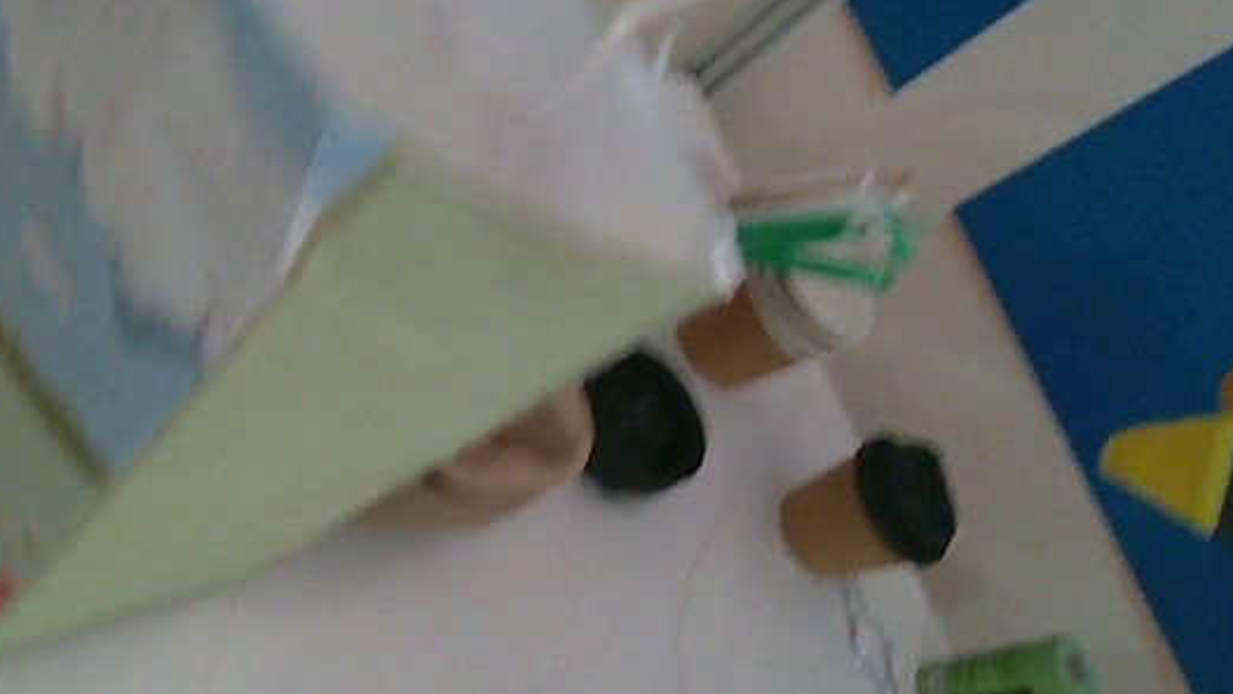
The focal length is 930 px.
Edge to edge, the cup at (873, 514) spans 8 centimetres.
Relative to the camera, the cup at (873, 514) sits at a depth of 57 centimetres.
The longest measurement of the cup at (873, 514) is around 11 centimetres.
